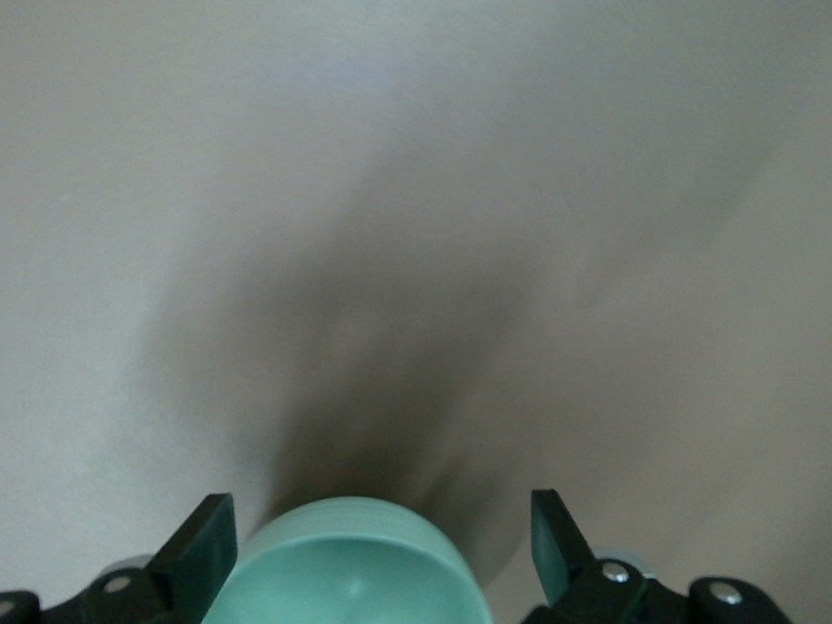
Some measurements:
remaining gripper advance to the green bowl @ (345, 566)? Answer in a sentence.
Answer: Ignoring sideways offset, the green bowl @ (345, 566) is ahead of the fingertips along the gripper's pointing direction by 6.0cm.
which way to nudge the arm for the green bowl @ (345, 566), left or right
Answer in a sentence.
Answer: With the gripper as reference, the green bowl @ (345, 566) sits to the left.
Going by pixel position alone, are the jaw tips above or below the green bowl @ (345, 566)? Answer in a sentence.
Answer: The jaw tips appear above the green bowl @ (345, 566) in the image.
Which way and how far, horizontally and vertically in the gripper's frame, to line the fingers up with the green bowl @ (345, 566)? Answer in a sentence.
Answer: In the gripper frame, pointing the fingers straight at the green bowl @ (345, 566) calls for a shift of 2.3cm to the left and 6.4cm down.
